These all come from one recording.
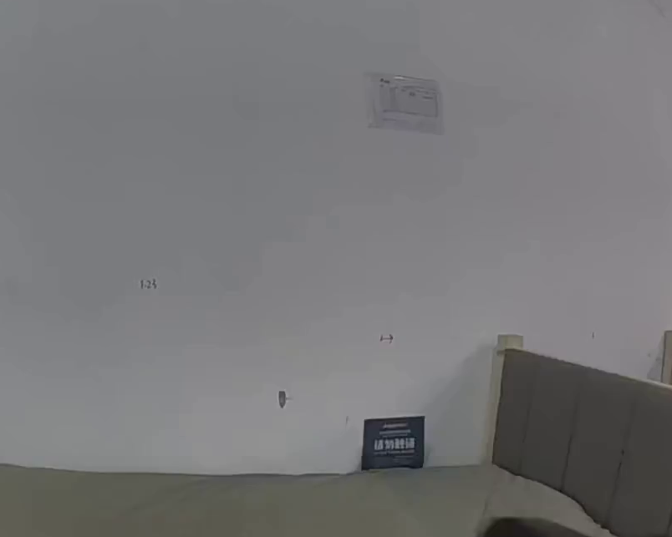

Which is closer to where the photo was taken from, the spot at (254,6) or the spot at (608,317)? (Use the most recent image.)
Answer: The spot at (254,6)
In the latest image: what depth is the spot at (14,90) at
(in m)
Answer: Approx. 0.997 m
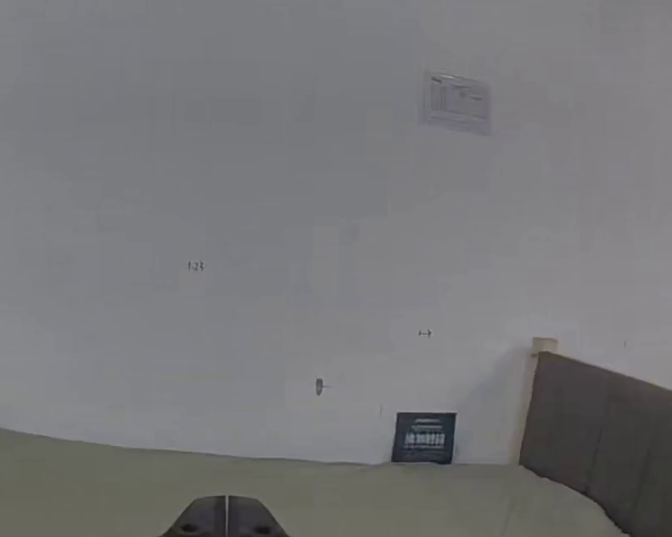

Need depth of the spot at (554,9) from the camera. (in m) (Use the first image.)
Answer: Approx. 1.409 m
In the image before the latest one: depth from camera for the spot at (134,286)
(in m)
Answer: Approx. 1.065 m
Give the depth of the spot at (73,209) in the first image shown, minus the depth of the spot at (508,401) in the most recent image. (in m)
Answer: -0.246 m
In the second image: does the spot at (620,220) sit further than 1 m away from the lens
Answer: Yes
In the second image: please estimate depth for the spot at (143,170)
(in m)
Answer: Approx. 1.109 m
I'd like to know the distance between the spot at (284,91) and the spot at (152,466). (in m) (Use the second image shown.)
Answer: Approx. 0.976 m
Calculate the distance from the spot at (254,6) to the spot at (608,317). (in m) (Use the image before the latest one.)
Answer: Approx. 1.413 m
